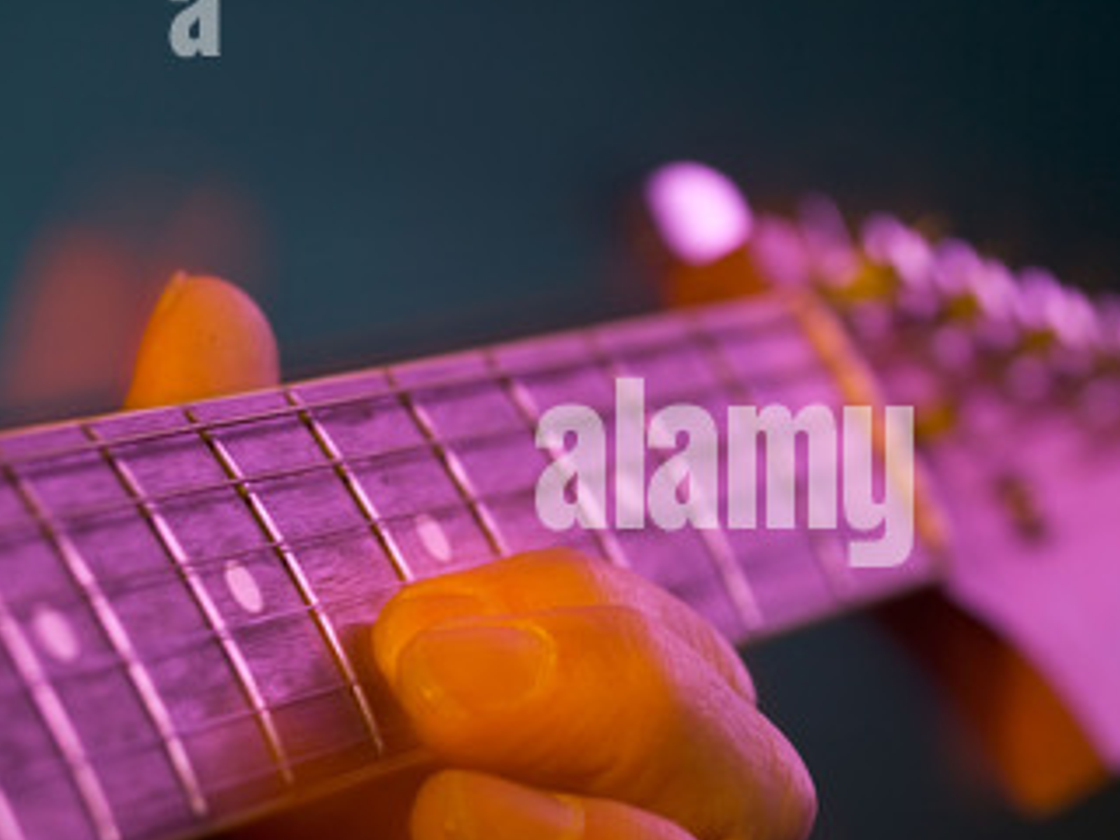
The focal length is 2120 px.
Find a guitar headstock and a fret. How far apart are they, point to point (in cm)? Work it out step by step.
Guitar headstock: pixel (1090, 495), depth: about 35.8 cm
Fret: pixel (71, 498), depth: about 22.0 cm
Difference in the image plane: about 12.9 cm
Depth difference = 35.8 - 22.0 = 13.8 cm
Straight-line distance = sqrt(difference in the image plane^2 + depth difference^2) = sqrt(12.9^2 + 13.8^2) = 18.9 cm
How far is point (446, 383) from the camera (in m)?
0.27
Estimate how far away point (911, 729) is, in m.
0.35
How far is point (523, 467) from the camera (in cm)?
26.5
